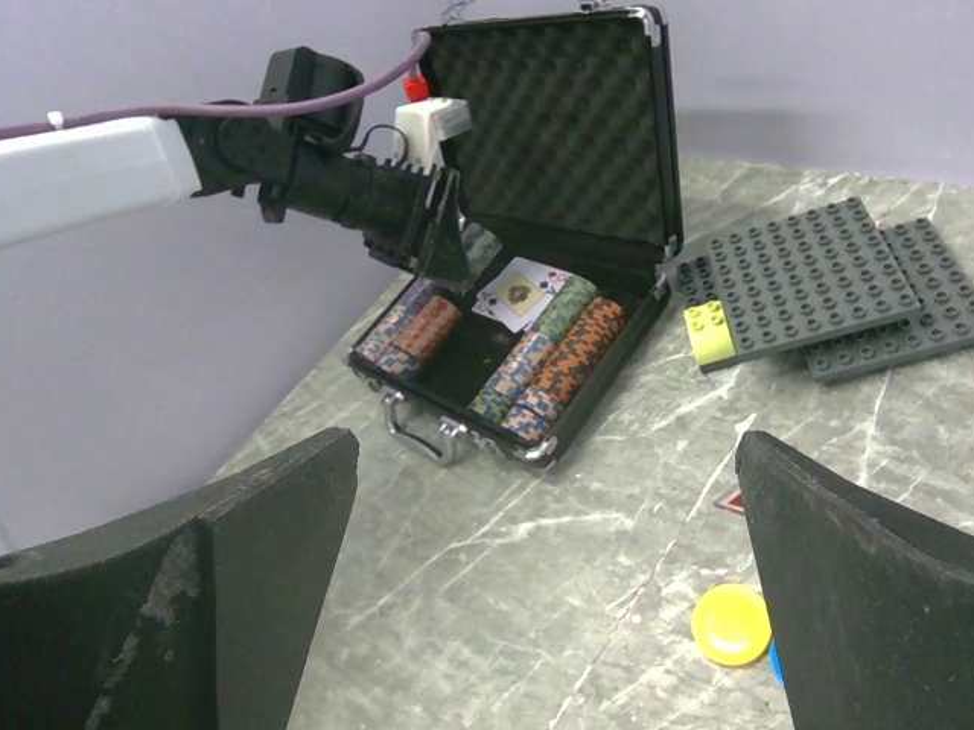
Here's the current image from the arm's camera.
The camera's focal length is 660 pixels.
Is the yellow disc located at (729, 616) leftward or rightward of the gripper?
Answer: right
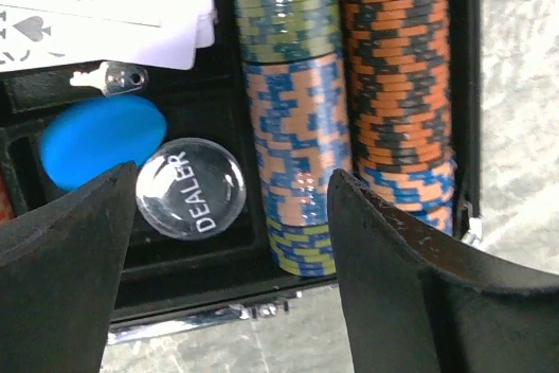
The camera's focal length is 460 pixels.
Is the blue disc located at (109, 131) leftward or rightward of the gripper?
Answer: left
